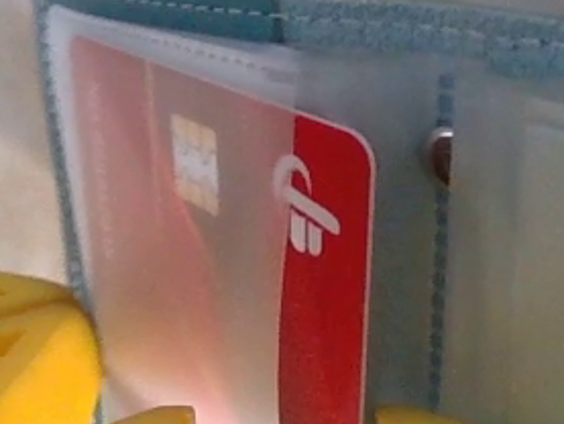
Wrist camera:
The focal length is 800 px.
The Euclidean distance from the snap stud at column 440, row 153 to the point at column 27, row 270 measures 4.2 in.
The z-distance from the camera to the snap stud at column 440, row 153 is 3.3 in.
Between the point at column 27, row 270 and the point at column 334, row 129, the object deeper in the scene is the point at column 27, row 270.
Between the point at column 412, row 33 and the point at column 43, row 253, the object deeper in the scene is the point at column 43, row 253.
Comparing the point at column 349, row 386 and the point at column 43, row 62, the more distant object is the point at column 43, row 62.
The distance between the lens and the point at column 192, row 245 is 4.1 in.
